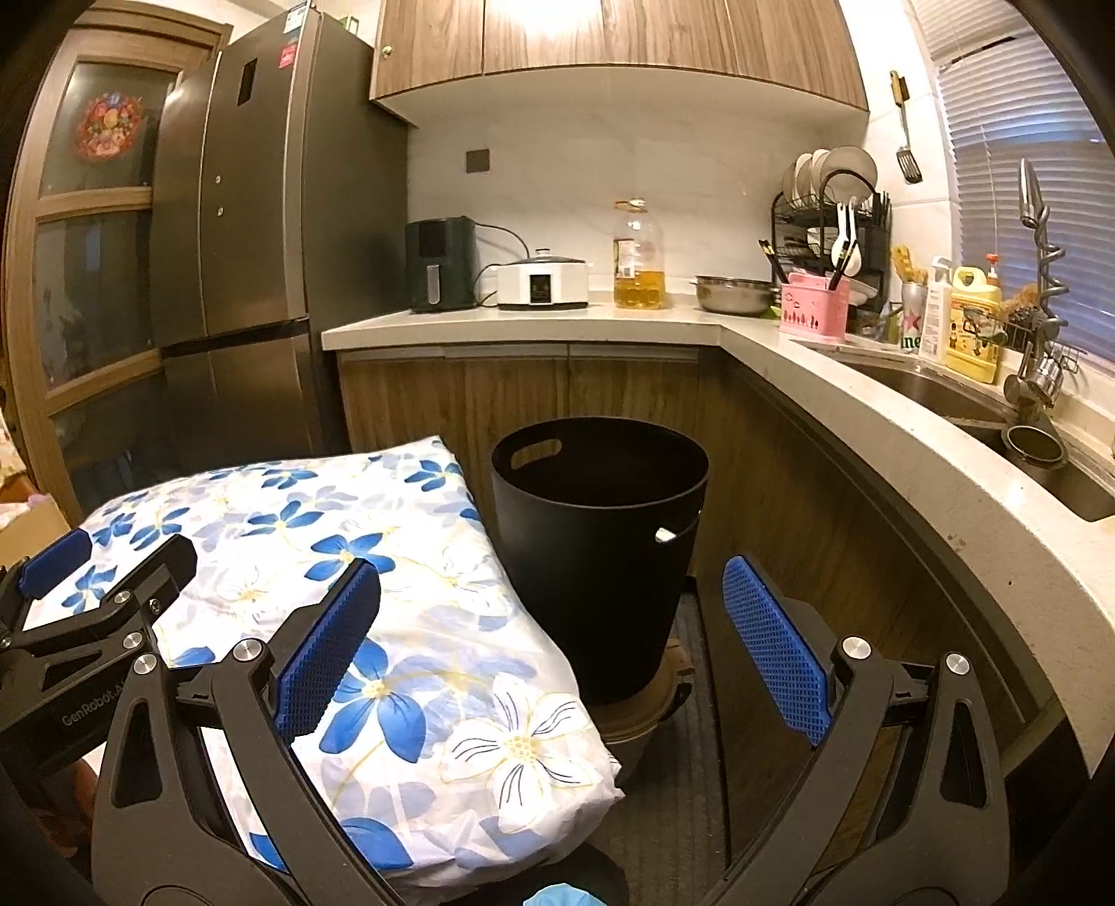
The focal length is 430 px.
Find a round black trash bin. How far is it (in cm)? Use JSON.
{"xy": [598, 520], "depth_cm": 32.9}
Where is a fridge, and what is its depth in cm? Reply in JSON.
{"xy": [280, 174], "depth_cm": 69.8}
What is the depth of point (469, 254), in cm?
124.0
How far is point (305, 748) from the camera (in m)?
0.187
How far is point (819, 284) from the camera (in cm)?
69.3
